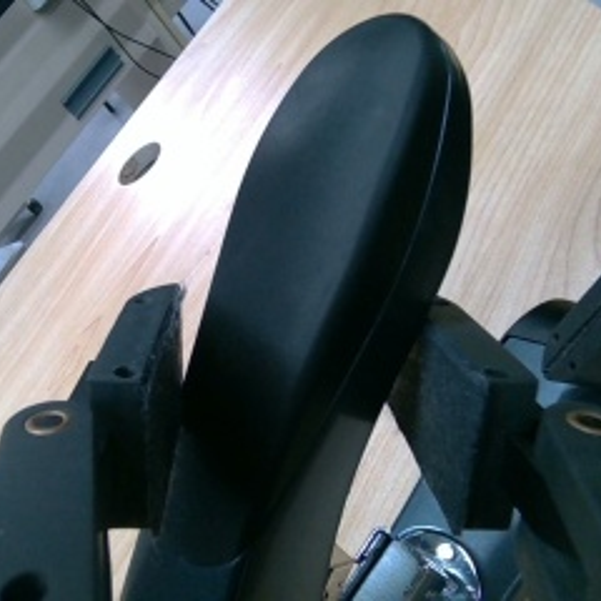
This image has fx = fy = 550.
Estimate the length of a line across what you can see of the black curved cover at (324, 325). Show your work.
Real span: about 3.3 cm
Edge pixels: (212, 288), (407, 353)
Span in pixels = sqrt((407 - 212)^2 + (353 - 288)^2) = 206 px
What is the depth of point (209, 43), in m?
0.552
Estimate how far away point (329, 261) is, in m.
0.078
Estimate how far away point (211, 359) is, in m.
0.092
